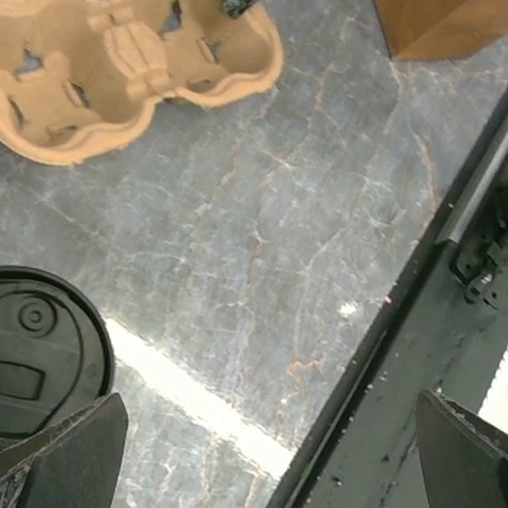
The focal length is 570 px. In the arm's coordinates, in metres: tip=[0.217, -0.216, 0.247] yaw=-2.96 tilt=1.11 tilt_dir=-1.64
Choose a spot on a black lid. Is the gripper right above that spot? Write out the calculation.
Black lid: pixel (6, 354)
Spot straight below the gripper: (103, 423)
Offset right in the picture ≈ -0.061 m
Offset up in the picture ≈ 0.026 m
Picture right, in the arm's axes = (cos(yaw), sin(yaw)) = (cos(-2.96), sin(-2.96)) = (-0.984, -0.181)
Picture up, in the arm's axes = (-sin(yaw), cos(yaw)) = (0.181, -0.984)
Move = offset right × picture right + offset up × picture up = -0.061 × (-0.984, -0.181) + 0.026 × (0.181, -0.984) = (0.065, -0.015) m
New position = tip + move = (0.217, -0.216) + (0.065, -0.015) = (0.282, -0.231) m
Distance to move = √(0.065² + (-0.015)²) = 0.067 m
Lined up (within 0.02 m)? 0.067 ≥ 0.02, so no
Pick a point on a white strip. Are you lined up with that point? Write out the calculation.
White strip: pixel (155, 367)
Spot straight below the gripper: (103, 423)
Offset right in the picture ≈ 0.032 m
Offset up in the picture ≈ 0.037 m
Picture right, in the arm's axes = (cos(yaw), sin(yaw)) = (cos(-2.96), sin(-2.96)) = (-0.984, -0.181)
Picture up, in the arm's axes = (-sin(yaw), cos(yaw)) = (0.181, -0.984)
Move = offset right × picture right + offset up × picture up = 0.032 × (-0.984, -0.181) + 0.037 × (0.181, -0.984) = (-0.025, -0.042) m
New position = tip + move = (0.217, -0.216) + (-0.025, -0.042) = (0.192, -0.258) m
Distance to move = √((-0.025)² + (-0.042)²) = 0.049 m
Lined up (within 0.02 m)? 0.049 ≥ 0.02, so no
